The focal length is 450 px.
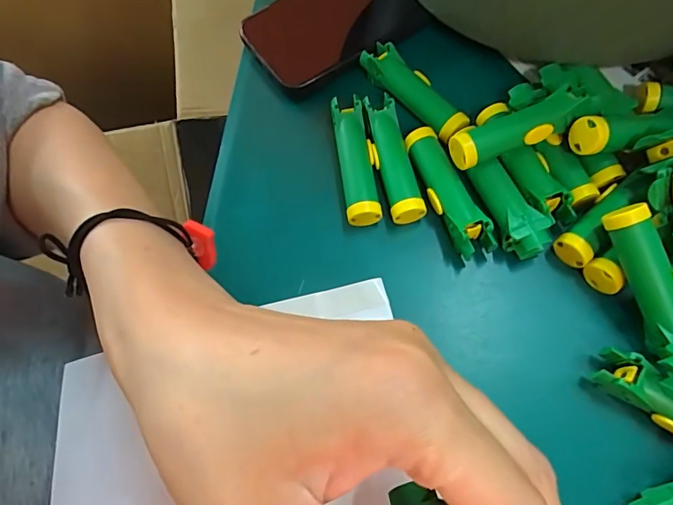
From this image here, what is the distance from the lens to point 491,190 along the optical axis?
0.248 metres

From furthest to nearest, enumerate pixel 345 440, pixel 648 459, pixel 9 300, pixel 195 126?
1. pixel 195 126
2. pixel 9 300
3. pixel 648 459
4. pixel 345 440

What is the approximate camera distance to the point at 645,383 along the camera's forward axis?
206mm

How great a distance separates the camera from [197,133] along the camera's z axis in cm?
59.6

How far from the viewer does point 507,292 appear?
0.250 m

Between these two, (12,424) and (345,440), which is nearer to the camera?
(345,440)

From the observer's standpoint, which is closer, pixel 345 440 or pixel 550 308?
pixel 345 440

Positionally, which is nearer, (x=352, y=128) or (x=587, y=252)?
(x=587, y=252)

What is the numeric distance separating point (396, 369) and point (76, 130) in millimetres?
233

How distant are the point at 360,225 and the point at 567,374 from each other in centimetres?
13.5

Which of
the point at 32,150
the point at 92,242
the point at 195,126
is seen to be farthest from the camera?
the point at 195,126

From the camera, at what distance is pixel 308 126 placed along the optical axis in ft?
0.941

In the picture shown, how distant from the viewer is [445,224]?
9.88 inches

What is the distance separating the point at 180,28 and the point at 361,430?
2.652 feet

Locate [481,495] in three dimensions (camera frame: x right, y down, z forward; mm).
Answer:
(34, 57, 105)

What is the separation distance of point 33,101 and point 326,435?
24.1cm

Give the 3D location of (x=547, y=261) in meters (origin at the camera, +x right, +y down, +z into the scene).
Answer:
(0.117, 0.005, 0.250)

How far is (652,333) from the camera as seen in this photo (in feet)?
0.714

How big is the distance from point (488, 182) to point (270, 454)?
194 mm

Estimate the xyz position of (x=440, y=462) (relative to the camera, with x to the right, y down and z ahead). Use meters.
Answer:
(0.024, 0.048, 0.103)

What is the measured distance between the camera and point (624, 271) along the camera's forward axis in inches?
8.93

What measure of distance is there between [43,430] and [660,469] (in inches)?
13.04

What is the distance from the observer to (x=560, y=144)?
0.833 feet
